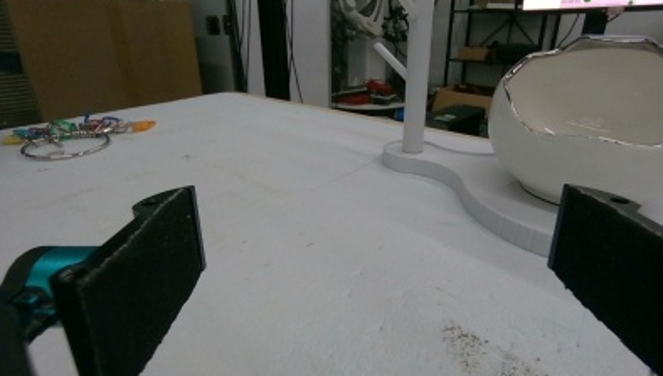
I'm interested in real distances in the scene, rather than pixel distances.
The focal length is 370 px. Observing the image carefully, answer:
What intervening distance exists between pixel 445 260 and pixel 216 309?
0.422 feet

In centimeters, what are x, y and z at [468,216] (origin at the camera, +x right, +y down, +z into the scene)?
(9.8, 2.0, 25.9)

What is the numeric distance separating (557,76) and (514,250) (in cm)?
15.5

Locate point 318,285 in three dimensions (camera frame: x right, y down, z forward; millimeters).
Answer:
(-7, 52, 197)

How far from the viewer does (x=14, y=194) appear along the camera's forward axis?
318 mm

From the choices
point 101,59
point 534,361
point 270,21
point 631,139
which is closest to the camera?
point 534,361

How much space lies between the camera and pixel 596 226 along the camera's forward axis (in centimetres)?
7.1

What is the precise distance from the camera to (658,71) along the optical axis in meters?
0.249

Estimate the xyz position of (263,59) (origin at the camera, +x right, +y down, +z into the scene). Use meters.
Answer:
(-0.279, -0.526, 1.499)

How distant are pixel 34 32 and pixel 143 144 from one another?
1.556m

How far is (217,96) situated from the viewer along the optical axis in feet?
2.310

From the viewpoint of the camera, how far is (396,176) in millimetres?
328

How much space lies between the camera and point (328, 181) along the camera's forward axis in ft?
1.057

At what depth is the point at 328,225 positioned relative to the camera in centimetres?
25.4

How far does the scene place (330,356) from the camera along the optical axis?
0.508 feet

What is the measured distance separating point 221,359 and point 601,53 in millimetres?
319

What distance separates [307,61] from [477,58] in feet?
4.111

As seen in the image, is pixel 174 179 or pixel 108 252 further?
pixel 174 179

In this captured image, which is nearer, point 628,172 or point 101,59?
point 628,172

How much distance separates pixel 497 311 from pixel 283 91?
1467 mm

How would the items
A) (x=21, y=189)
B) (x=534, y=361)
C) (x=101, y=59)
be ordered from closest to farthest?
1. (x=534, y=361)
2. (x=21, y=189)
3. (x=101, y=59)

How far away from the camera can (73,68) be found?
5.315 feet
